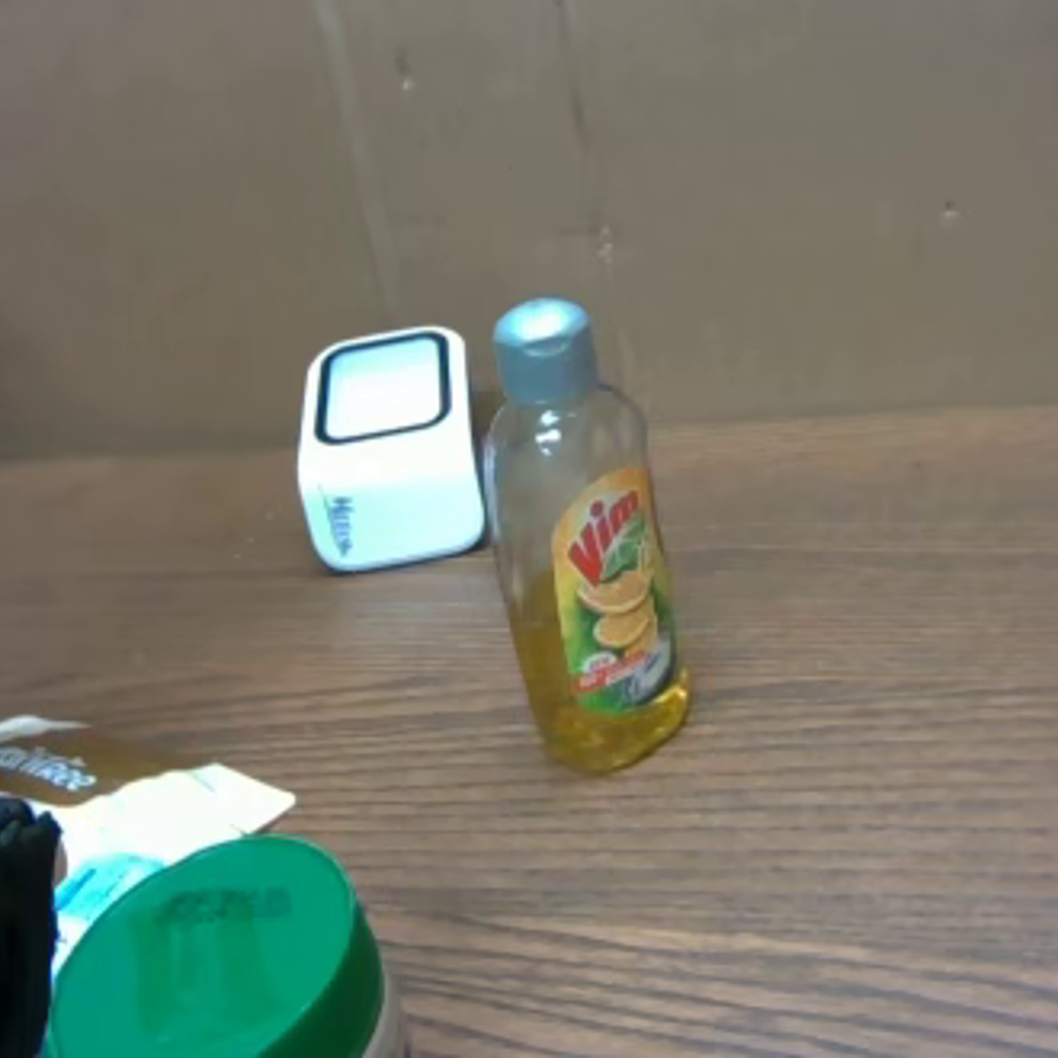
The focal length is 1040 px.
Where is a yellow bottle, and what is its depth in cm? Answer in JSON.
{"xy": [565, 447], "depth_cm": 33.0}
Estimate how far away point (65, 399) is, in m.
0.753
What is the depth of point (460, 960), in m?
0.309
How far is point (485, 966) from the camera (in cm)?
30.5
